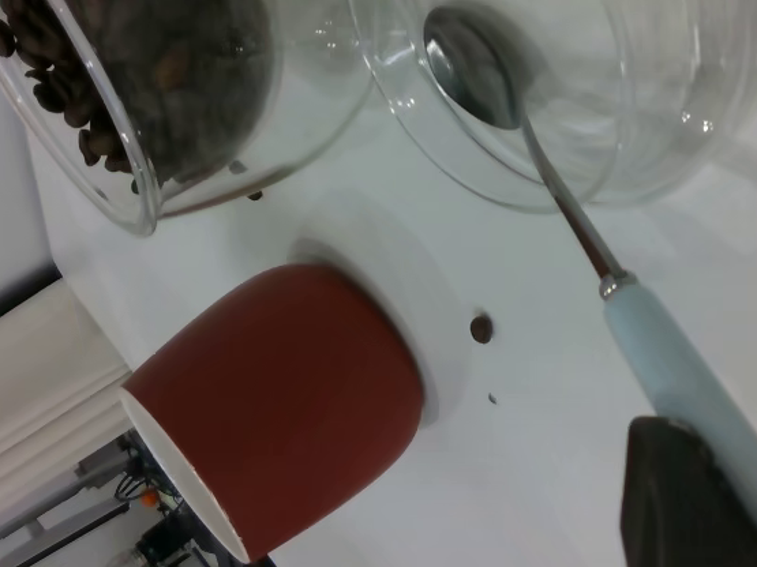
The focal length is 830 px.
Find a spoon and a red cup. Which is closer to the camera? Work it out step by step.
Spoon: at (473, 60), depth ≈ 18.8 cm
Red cup: at (283, 402), depth ≈ 28.0 cm
Comparison: 18.8 < 28.0
Closer: spoon
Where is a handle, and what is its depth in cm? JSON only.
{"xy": [682, 389], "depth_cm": 11.3}
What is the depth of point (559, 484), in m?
0.279
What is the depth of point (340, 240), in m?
0.304
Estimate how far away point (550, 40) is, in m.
0.173
